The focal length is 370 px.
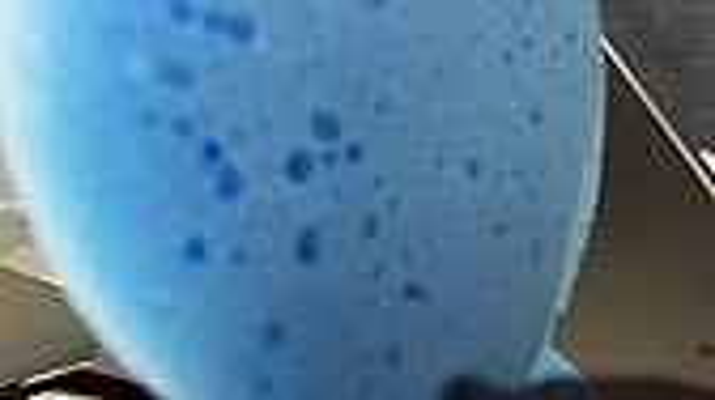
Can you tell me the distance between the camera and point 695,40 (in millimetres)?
391

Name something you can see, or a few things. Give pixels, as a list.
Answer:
- sponge (312,193)

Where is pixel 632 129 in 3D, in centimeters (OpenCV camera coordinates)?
(15.6, -4.0, 20.2)

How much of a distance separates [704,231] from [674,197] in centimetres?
2.5

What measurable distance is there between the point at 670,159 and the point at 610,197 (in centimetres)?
3.4

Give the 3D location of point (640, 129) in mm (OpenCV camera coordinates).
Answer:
(160, -40, 201)

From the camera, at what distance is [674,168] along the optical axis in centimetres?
20.0

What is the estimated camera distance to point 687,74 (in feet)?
1.32

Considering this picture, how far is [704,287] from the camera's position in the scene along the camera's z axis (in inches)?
8.29

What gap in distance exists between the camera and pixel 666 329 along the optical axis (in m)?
0.23

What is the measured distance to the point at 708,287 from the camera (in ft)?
0.69

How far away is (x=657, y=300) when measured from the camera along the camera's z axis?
0.22 metres

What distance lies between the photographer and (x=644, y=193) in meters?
0.21

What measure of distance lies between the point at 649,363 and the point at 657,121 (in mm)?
155

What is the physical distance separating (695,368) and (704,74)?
0.34 m
